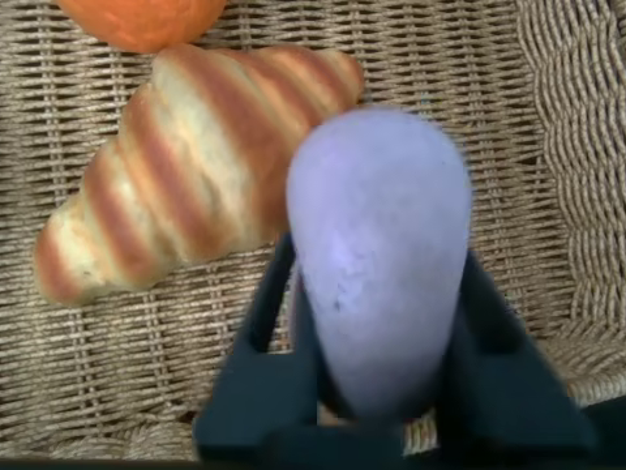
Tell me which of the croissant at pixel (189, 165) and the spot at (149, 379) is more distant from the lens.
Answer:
the spot at (149, 379)
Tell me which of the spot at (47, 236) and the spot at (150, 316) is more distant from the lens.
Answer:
the spot at (150, 316)
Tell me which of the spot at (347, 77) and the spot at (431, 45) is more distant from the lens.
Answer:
the spot at (431, 45)
